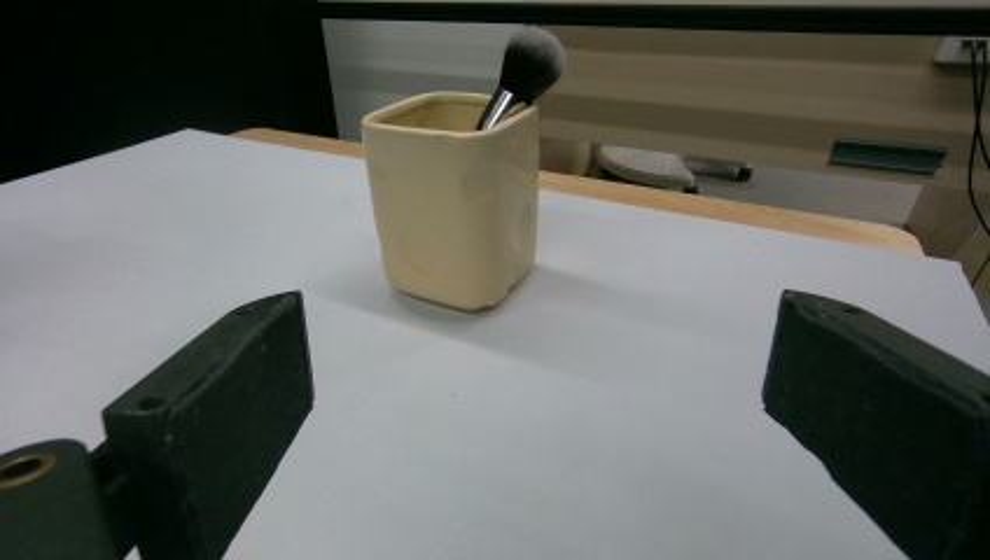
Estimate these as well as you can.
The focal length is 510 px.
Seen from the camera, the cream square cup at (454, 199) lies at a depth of 10 in.
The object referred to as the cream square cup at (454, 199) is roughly 5 in long.
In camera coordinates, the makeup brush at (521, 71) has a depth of 11 in.
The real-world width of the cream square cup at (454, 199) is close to 4 in.
